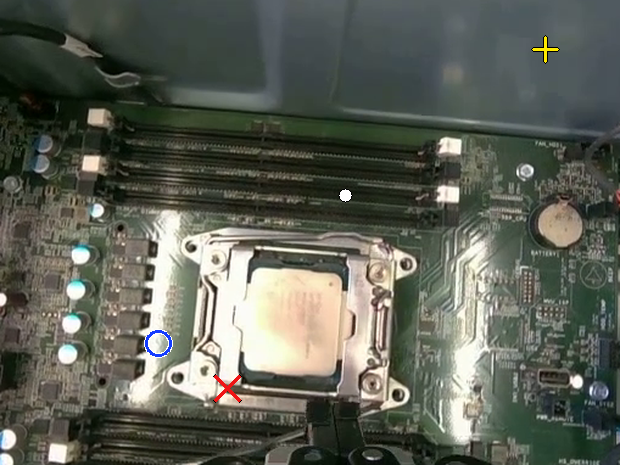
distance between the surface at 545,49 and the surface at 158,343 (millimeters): 181
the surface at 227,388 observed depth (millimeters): 201
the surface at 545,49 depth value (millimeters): 153
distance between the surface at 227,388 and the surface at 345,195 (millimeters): 97
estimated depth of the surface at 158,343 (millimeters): 204
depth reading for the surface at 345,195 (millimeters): 213
